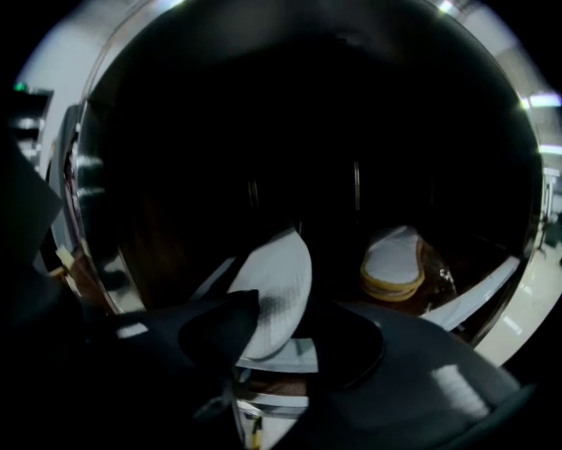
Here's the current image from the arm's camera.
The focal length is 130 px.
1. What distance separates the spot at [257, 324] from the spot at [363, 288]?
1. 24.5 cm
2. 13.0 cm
2
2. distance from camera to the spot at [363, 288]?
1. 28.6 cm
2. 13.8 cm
2
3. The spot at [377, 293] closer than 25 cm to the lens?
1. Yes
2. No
1
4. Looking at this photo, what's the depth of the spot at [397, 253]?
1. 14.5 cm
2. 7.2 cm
1
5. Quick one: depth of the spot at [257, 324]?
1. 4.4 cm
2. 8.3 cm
2
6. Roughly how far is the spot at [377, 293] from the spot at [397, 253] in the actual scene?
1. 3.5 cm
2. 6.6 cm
2
